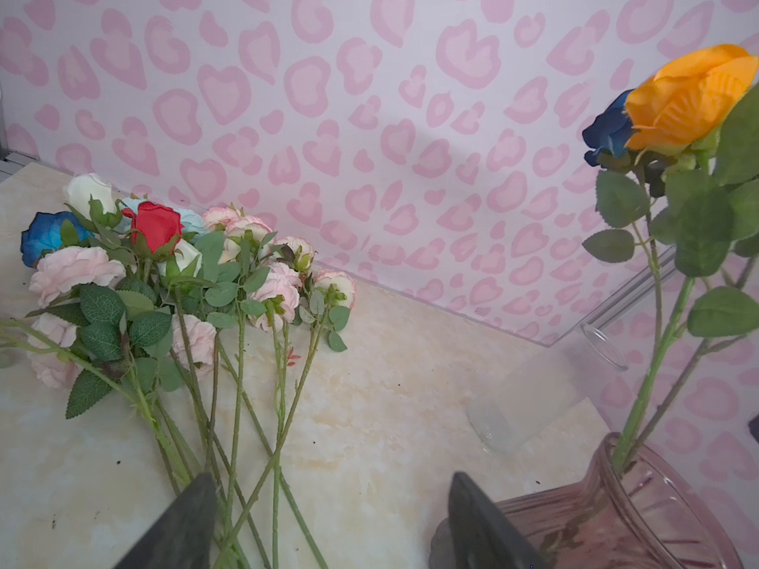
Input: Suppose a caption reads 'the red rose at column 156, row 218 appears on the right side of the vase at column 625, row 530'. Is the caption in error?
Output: Yes.
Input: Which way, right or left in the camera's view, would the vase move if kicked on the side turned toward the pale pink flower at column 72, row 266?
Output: Right.
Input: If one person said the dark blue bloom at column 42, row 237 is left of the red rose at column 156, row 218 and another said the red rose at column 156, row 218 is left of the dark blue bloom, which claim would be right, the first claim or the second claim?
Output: The first claim.
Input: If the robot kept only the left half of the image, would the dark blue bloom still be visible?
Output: Yes.
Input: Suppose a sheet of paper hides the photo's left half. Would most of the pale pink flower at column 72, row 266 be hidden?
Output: Yes.
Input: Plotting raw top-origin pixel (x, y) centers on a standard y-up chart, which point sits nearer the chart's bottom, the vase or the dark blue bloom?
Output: The dark blue bloom.
